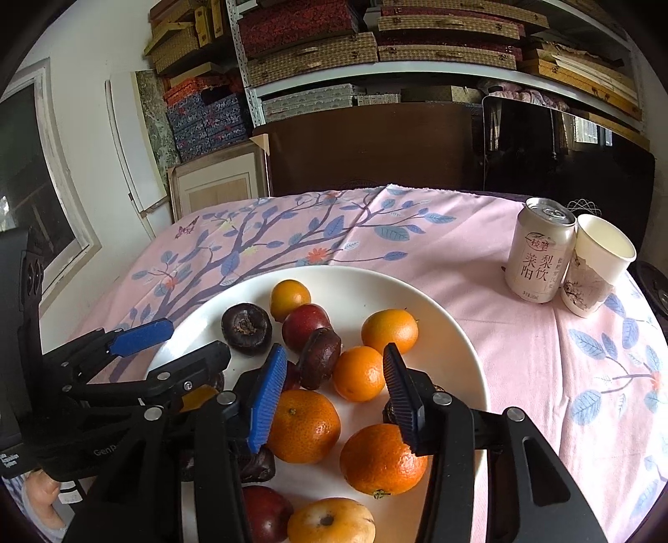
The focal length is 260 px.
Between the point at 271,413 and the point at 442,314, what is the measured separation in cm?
13.5

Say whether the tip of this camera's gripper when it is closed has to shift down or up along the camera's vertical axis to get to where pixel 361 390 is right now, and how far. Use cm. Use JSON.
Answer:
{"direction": "down", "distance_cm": 2.8}

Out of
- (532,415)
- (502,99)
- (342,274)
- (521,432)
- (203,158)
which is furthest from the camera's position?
(203,158)

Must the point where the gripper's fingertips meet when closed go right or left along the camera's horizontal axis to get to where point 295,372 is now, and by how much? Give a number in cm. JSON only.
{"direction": "left", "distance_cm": 2.7}

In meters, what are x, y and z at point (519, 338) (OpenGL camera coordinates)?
(0.158, -0.046, -0.177)

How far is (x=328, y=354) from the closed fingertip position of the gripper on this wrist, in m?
0.023

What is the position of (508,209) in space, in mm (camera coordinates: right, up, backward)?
(271, 119, -327)

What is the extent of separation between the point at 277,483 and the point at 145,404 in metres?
0.097

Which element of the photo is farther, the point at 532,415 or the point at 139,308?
the point at 139,308

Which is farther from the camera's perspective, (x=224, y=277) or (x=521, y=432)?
(x=224, y=277)

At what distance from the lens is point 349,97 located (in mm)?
822

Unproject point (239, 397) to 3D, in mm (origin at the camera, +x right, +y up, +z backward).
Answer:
(-34, -39, -78)

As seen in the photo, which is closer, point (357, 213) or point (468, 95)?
point (357, 213)

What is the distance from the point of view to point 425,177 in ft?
2.894

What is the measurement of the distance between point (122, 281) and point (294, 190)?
83.1 cm

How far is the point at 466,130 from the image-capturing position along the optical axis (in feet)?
2.369

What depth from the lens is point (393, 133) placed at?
81.8 cm

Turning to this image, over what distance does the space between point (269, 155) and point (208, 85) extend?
0.685 meters

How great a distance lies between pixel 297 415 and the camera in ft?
0.403

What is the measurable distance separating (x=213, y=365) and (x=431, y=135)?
0.972m

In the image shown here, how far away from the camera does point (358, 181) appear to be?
96.7 centimetres

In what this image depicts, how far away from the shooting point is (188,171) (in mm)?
1067

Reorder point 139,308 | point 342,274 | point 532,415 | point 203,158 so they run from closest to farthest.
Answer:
point 532,415, point 342,274, point 139,308, point 203,158

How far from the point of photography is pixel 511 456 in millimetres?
46

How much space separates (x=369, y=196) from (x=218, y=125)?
1.099 metres

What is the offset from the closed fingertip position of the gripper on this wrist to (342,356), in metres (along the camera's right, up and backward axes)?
(0.003, -0.010, -0.031)

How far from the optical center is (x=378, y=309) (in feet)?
0.696
